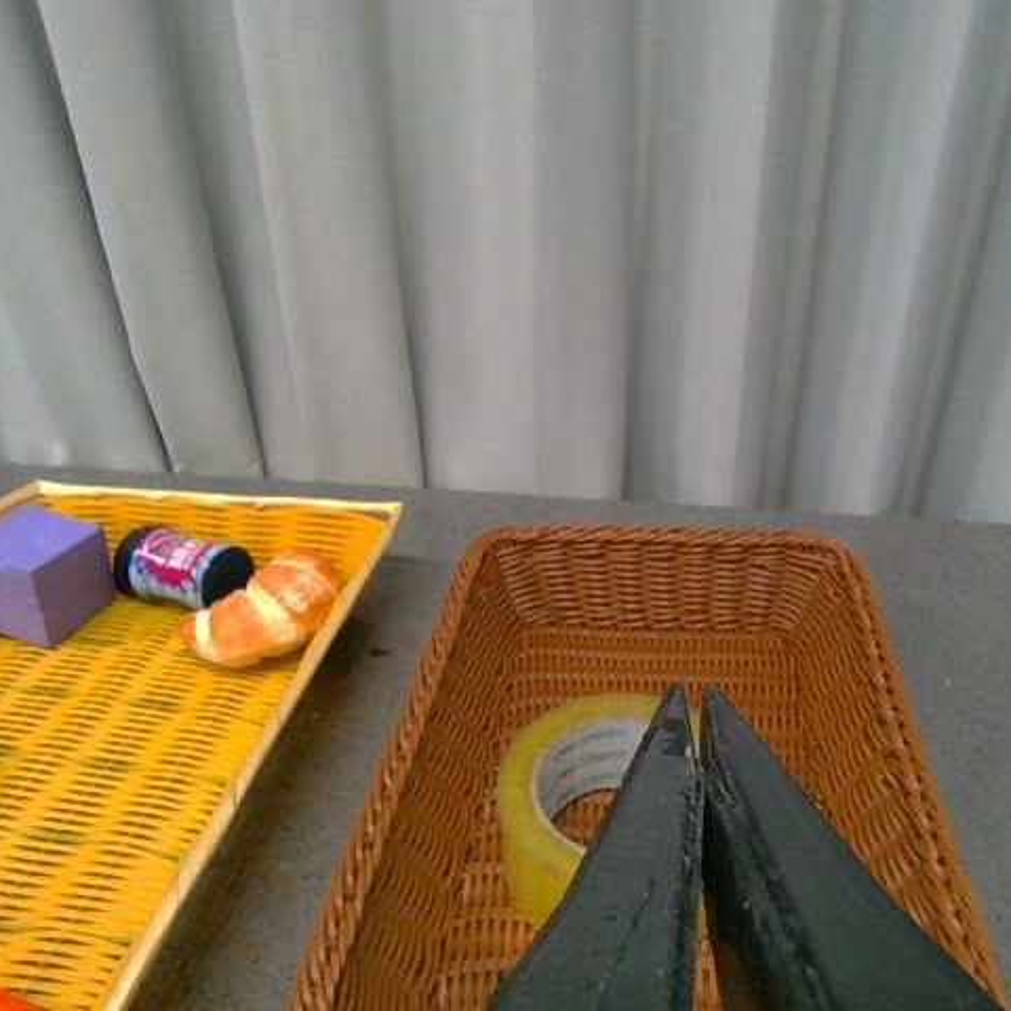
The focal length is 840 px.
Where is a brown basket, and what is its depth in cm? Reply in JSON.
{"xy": [554, 611], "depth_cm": 54.0}
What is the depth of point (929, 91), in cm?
54.0
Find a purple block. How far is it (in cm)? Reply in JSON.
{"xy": [36, 578], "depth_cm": 49.5}
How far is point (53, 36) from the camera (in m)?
0.543
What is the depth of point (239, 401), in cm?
70.4
